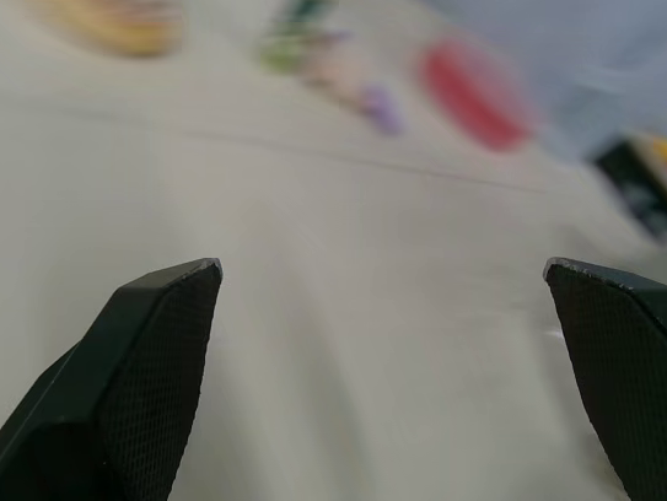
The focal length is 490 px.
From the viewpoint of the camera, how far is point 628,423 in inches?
2.85

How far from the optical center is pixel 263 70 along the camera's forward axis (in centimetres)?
36.3

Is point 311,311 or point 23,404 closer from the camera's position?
point 23,404

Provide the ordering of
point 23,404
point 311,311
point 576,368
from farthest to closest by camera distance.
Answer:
point 311,311 → point 576,368 → point 23,404

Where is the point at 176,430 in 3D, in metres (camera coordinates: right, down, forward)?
(-0.024, 0.028, 0.075)

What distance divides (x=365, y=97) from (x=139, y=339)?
0.39 meters

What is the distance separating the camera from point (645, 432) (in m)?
0.07

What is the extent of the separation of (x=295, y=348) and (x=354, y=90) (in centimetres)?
25.6

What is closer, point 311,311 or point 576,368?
point 576,368

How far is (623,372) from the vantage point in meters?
0.07

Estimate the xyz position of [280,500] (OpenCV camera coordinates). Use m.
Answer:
(-0.020, 0.094, 0.182)

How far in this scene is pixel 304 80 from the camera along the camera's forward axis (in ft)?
1.29

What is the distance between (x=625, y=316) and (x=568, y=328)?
21mm

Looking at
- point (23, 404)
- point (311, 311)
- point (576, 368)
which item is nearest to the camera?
point (23, 404)

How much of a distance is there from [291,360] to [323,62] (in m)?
0.26

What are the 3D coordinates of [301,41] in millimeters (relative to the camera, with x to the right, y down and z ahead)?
(-24, -159, 362)

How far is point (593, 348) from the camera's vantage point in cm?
8.2

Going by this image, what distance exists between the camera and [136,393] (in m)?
0.06

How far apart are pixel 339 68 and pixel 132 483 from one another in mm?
379

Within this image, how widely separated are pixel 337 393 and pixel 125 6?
0.778 ft

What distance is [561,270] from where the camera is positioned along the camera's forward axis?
96 mm

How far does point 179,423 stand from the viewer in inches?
3.02
